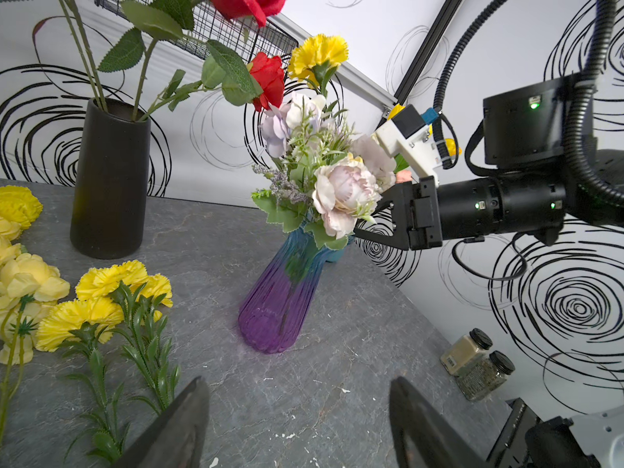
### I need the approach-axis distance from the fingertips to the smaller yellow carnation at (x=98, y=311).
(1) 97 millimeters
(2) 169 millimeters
2

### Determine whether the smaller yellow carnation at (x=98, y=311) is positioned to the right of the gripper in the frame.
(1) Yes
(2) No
2

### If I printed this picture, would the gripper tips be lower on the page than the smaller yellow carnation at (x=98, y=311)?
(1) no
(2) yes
2

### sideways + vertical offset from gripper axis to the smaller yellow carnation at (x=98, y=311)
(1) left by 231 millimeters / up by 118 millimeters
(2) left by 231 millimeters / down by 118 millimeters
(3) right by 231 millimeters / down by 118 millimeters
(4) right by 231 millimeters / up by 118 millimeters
2

